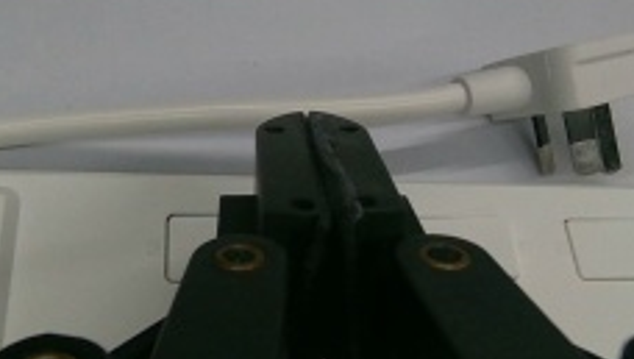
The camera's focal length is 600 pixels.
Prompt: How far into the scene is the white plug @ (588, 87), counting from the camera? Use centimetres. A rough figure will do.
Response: The white plug @ (588, 87) sits about 15 cm away.

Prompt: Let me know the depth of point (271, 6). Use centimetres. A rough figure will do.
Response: Somewhere near 18 cm.

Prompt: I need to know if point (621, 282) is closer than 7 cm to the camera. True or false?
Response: False

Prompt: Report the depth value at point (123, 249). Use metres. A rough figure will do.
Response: Point (123, 249) sits about 0.11 m away.

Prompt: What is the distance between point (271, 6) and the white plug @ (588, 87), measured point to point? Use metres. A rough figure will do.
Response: About 0.09 m apart.

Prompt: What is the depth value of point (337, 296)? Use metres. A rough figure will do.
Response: It's roughly 0.08 m from the lens.

